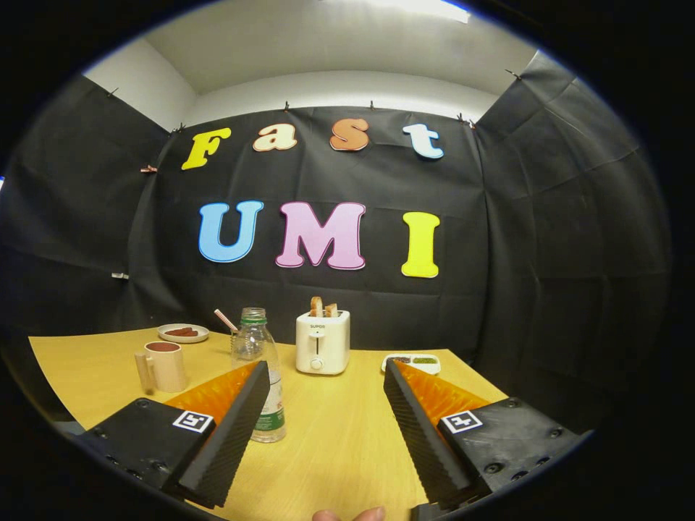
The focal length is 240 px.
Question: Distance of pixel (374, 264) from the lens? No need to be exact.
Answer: roughly 91 cm

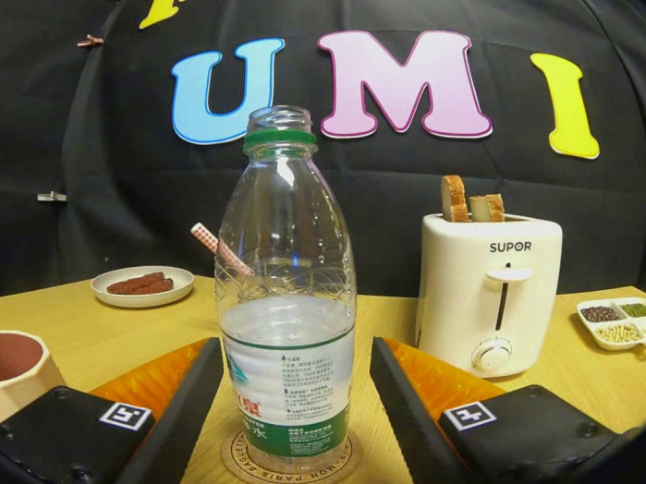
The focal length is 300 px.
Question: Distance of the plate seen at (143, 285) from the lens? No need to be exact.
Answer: roughly 50 cm

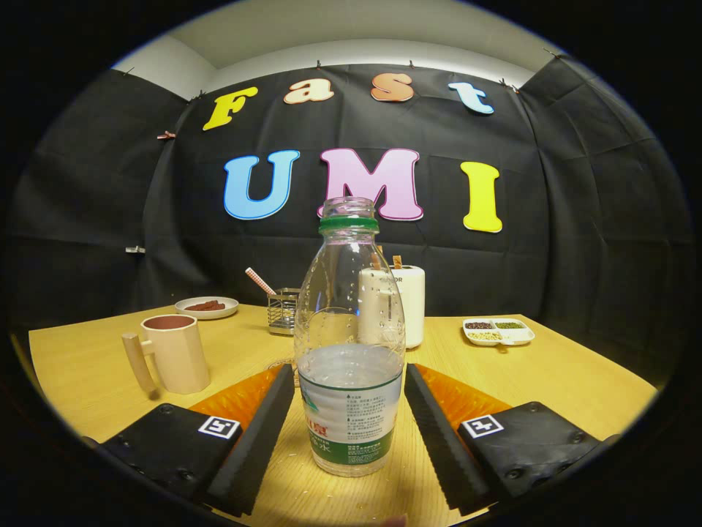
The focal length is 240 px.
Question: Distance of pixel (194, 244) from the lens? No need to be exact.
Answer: roughly 86 cm

